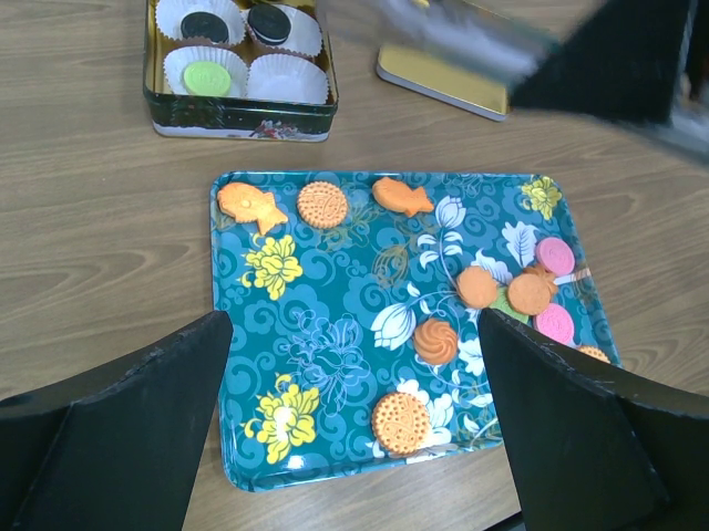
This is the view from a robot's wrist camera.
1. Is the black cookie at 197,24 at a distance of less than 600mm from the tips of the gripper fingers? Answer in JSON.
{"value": true}
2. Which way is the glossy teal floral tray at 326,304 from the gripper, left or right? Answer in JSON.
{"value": "left"}
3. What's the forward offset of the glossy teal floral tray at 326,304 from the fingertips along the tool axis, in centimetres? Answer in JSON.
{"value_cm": 13.5}
